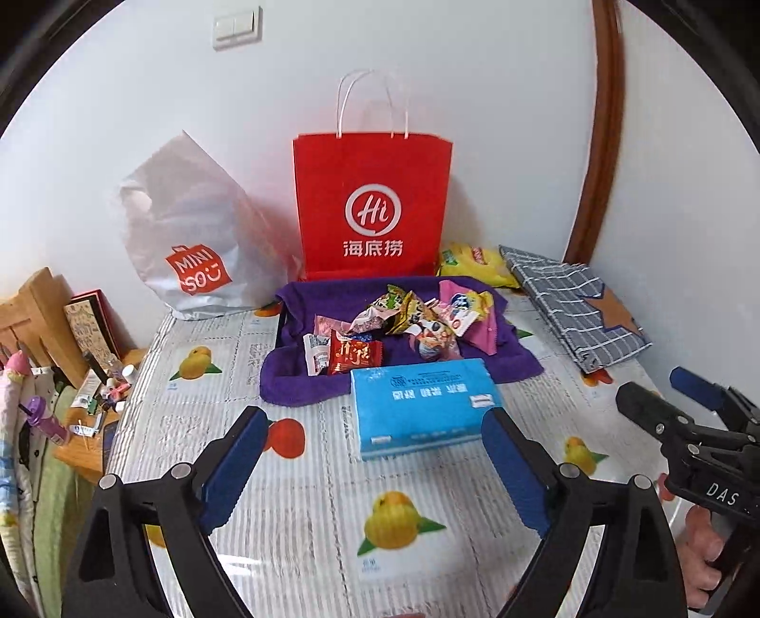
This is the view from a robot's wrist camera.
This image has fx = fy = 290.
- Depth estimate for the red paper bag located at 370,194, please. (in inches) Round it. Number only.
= 16
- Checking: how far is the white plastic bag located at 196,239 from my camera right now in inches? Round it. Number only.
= 13
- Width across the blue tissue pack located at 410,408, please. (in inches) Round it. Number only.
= 4
